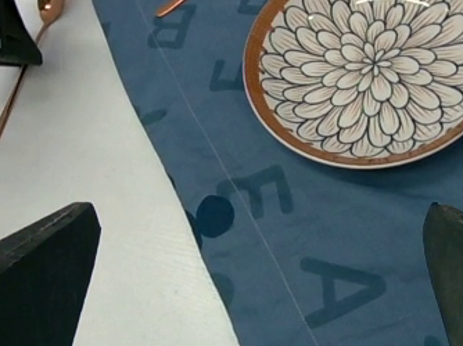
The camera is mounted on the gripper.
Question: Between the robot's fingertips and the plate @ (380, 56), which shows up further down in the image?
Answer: The robot's fingertips

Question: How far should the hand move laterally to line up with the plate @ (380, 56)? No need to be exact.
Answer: Right 98 mm

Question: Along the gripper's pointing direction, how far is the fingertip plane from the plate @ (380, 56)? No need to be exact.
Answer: 260 mm

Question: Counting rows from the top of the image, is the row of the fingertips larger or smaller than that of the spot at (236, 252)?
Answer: Smaller

